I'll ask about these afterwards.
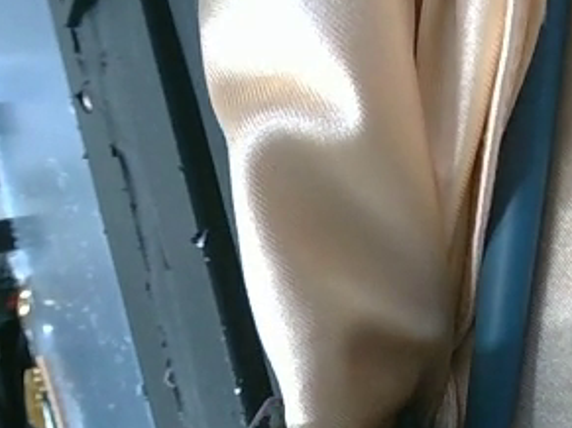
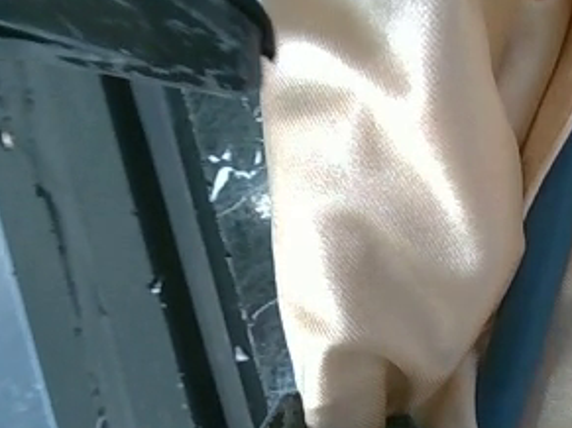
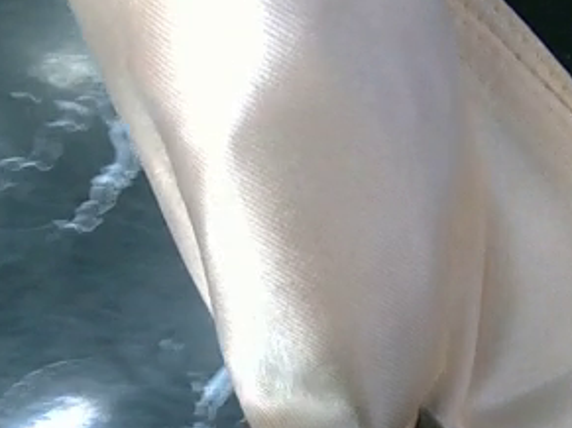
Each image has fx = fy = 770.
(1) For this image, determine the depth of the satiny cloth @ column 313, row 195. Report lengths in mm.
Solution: 102 mm
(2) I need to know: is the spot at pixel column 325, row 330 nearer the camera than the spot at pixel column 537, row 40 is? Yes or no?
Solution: yes
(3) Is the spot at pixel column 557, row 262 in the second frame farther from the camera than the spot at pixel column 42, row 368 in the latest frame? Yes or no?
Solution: no
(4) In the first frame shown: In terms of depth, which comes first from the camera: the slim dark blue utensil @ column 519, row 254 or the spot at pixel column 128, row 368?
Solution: the slim dark blue utensil @ column 519, row 254
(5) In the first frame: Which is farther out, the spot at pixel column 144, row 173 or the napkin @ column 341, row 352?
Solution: the spot at pixel column 144, row 173
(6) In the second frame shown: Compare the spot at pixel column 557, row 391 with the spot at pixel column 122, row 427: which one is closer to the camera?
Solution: the spot at pixel column 557, row 391
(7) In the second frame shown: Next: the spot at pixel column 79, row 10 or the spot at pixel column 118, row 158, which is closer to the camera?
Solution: the spot at pixel column 79, row 10
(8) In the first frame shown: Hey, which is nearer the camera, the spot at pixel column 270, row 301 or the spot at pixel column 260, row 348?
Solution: the spot at pixel column 270, row 301
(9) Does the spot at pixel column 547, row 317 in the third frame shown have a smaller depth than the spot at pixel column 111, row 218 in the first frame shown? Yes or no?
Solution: yes
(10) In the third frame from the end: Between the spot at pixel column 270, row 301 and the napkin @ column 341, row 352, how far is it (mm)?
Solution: 13 mm
